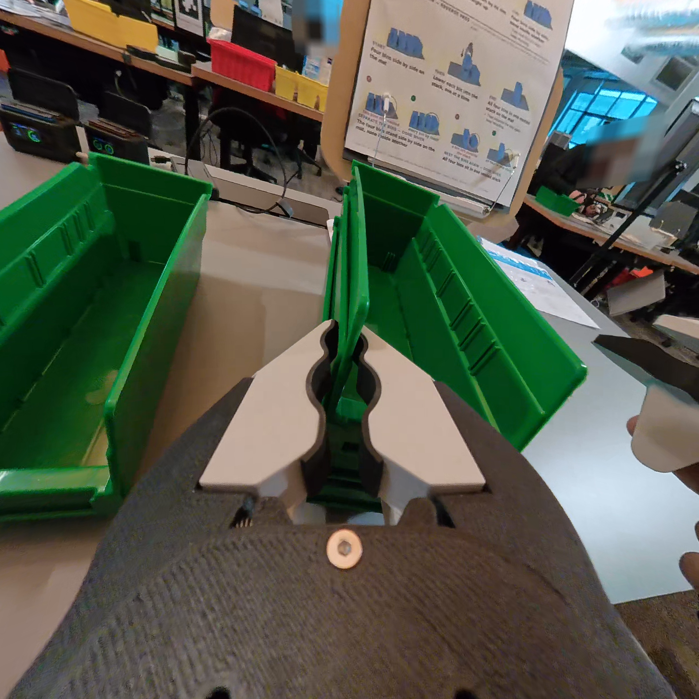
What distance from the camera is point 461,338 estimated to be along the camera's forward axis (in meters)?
0.211

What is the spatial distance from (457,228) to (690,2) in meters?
7.140

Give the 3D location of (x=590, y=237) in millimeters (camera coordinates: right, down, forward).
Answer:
(1852, -862, 2251)

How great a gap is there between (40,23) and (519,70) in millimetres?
1780

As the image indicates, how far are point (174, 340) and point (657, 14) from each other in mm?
7659

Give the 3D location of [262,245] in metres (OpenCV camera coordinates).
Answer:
(-0.135, -0.162, 0.455)

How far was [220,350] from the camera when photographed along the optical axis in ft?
0.938

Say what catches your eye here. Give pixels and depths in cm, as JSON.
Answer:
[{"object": "grey table", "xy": [590, 503], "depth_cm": 29.1}, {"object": "lone bin", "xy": [87, 302], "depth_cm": 26.8}]

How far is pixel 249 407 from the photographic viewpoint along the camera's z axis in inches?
3.29

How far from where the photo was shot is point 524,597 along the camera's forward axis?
0.045m

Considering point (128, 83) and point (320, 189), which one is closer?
point (128, 83)

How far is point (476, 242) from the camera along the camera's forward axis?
0.772 feet

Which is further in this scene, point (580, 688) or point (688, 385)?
point (688, 385)

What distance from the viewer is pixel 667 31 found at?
451.7cm

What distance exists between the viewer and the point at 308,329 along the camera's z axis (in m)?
0.347

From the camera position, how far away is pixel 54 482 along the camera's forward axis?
0.447ft

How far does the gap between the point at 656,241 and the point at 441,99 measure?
10.681 ft

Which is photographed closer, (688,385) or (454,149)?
(688,385)
